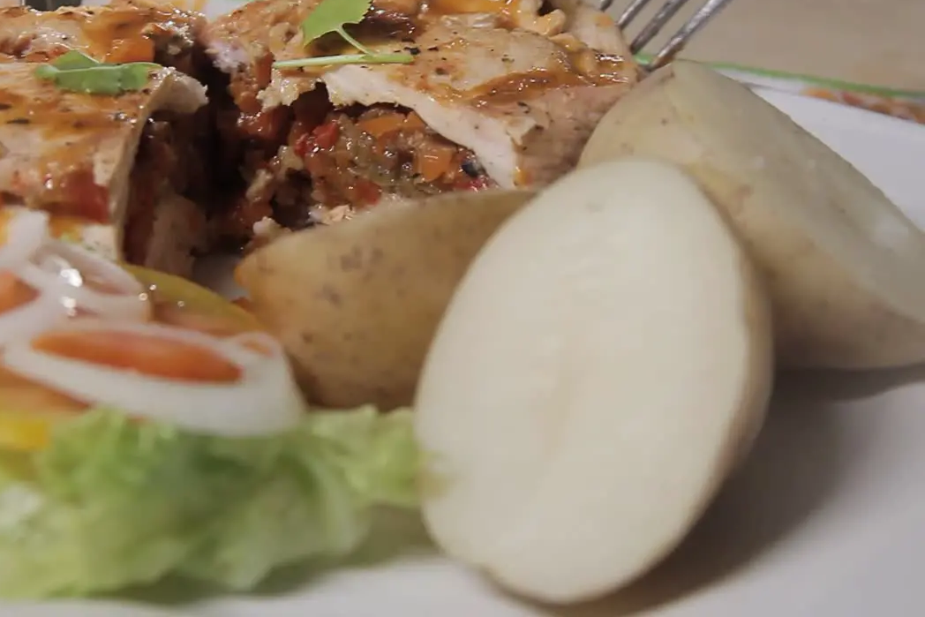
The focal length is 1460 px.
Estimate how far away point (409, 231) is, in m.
0.256
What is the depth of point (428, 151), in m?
0.331
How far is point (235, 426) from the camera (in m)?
0.237
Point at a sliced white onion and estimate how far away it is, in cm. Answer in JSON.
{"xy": [171, 396], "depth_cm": 23.5}
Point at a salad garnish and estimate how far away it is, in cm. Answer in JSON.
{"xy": [94, 74], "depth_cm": 31.9}
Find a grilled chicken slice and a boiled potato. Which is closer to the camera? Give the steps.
Grilled chicken slice: pixel (52, 127), depth ≈ 30.3 cm
Boiled potato: pixel (592, 384), depth ≈ 22.8 cm
Comparison: 22.8 < 30.3
Closer: boiled potato
